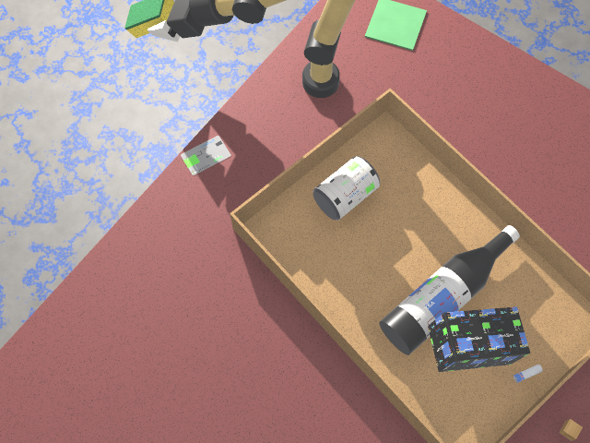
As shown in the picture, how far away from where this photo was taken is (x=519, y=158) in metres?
1.538

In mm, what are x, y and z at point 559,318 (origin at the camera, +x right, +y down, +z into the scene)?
(474, 175, 1409)

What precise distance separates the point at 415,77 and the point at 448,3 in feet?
3.982

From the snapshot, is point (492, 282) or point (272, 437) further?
point (492, 282)

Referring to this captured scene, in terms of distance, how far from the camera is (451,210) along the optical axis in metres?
1.493

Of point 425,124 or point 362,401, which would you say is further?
point 425,124

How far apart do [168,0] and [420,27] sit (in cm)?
52.8

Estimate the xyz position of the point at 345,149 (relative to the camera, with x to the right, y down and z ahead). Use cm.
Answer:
(9.9, -14.3, 154.6)

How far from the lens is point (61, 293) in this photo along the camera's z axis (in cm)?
143.8

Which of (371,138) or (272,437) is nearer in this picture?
(272,437)

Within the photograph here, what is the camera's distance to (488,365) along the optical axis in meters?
1.323

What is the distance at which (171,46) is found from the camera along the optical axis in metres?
2.642

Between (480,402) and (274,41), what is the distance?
163.3 cm

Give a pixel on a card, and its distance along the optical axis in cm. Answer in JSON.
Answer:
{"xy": [206, 155], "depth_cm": 154.5}

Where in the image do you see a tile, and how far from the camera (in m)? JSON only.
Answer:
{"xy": [395, 24], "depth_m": 1.658}

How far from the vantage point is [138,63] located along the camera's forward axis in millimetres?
2617

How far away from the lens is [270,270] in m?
1.452

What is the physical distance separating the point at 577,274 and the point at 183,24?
841mm

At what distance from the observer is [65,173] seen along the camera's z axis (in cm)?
246.0
